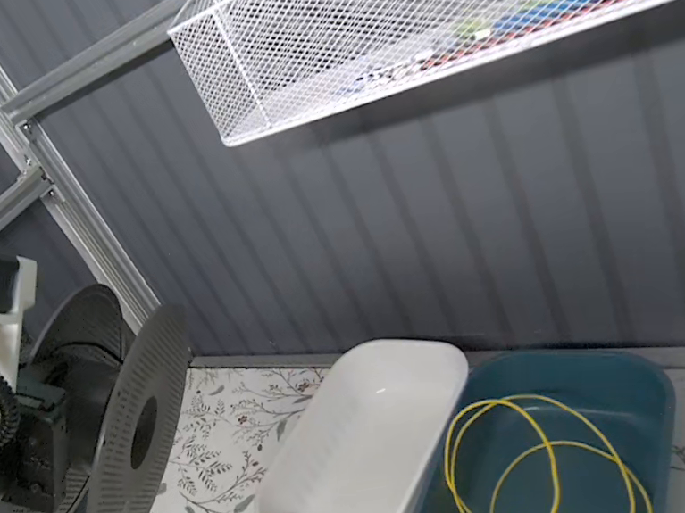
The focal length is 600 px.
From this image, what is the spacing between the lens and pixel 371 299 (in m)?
0.779

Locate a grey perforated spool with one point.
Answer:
(139,438)

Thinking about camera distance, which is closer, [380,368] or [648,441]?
[648,441]

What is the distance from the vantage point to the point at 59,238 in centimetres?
85.0

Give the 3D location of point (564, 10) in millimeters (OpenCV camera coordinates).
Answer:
(124, -134, 395)

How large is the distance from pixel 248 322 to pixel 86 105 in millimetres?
376

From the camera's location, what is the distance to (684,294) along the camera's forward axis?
24.79 inches

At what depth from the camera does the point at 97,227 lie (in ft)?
2.896

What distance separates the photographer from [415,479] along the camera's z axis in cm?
53.4

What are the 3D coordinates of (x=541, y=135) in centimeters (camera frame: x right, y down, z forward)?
(16.4, -9.8, 57.9)

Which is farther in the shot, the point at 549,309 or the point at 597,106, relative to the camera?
the point at 549,309

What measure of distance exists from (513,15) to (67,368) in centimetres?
37.5

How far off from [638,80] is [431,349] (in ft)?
0.945

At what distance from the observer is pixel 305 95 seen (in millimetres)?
484

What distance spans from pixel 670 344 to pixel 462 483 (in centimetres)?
25.2

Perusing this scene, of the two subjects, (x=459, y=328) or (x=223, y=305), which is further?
(x=223, y=305)

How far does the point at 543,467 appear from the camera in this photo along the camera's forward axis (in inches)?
22.82

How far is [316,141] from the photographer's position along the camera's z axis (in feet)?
2.169
